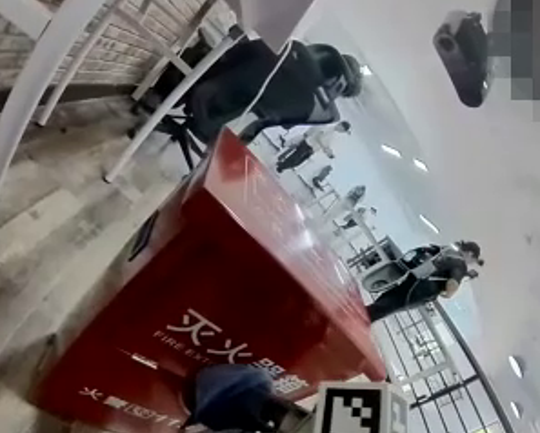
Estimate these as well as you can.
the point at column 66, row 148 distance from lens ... 915 mm
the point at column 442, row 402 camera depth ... 2369 mm
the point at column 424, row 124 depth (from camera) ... 3954 mm
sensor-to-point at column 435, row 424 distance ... 2316 mm
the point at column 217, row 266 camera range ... 221 mm
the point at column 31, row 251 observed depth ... 535 mm
